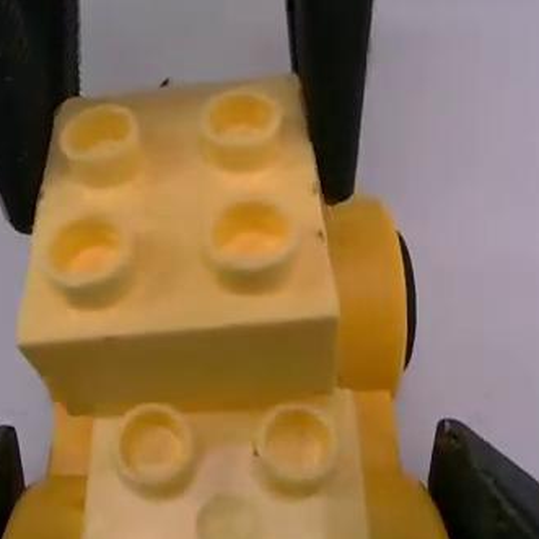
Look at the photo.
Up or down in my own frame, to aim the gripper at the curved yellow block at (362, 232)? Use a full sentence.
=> To aim directly at the curved yellow block at (362, 232), the end effector must shift, in its own frame, up.
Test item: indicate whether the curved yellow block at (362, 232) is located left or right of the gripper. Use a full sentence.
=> To line up with the curved yellow block at (362, 232), the gripper must shift right.
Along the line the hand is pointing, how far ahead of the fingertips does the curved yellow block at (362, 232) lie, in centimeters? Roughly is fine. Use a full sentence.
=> Projected onto the approach axis, the distance from the fingertips to the curved yellow block at (362, 232) comes to 2 cm.
